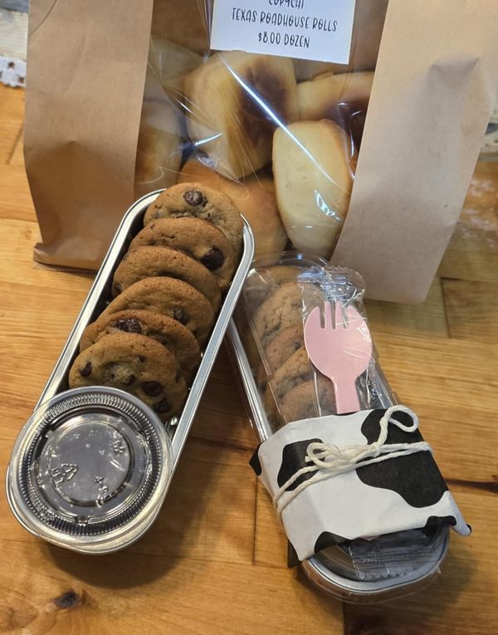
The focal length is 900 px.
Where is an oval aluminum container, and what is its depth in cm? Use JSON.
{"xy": [105, 434], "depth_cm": 38.6}
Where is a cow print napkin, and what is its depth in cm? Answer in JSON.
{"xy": [353, 488], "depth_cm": 38.2}
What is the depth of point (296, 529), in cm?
38.6
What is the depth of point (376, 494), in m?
0.381
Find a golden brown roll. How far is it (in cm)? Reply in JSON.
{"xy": [313, 183], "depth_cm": 47.1}
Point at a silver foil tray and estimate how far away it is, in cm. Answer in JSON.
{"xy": [94, 312], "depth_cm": 42.2}
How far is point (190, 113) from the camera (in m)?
0.483
